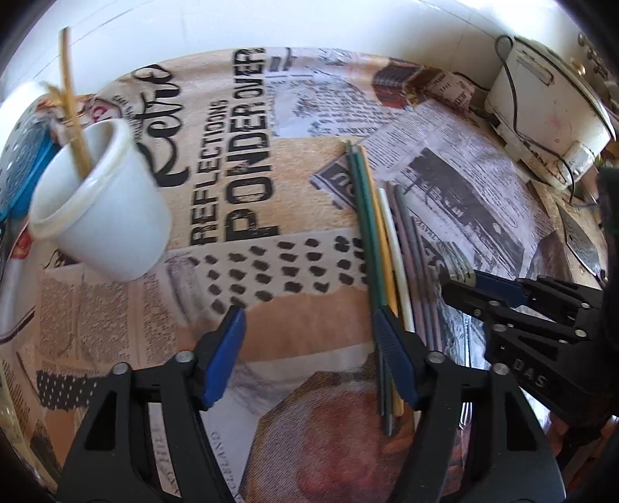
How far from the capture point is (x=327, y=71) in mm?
283

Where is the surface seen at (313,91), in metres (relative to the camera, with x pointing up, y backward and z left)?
(0.213, -0.273, -0.005)

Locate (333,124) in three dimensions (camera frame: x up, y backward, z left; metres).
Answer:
(0.140, -0.241, -0.026)

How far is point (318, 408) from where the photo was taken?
0.414ft

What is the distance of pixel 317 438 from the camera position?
11.6cm

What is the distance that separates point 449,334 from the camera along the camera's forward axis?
15.1cm

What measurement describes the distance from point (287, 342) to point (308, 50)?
340 mm

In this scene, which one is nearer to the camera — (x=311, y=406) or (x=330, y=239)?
(x=311, y=406)

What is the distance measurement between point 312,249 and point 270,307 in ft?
0.17

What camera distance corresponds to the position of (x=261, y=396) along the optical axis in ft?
0.41

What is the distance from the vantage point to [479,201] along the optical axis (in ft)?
0.70

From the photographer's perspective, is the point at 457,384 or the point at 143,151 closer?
the point at 457,384

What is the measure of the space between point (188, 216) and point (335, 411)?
0.18m

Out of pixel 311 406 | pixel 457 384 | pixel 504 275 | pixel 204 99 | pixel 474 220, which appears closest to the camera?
pixel 457 384

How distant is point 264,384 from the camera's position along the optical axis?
0.13 m

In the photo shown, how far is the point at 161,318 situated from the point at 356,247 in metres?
0.15

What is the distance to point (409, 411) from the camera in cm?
12.6
